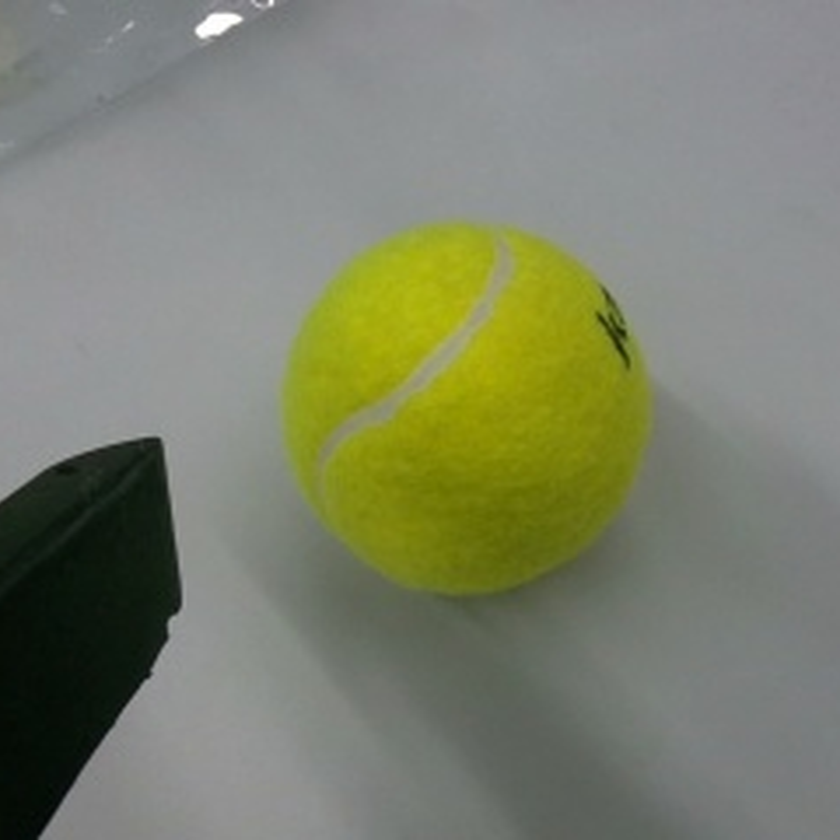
- Would you mind estimating how wide the yellow tennis ball at pixel (467, 383) is? Report lengths in centimetres.
- Maybe 6.0 centimetres.
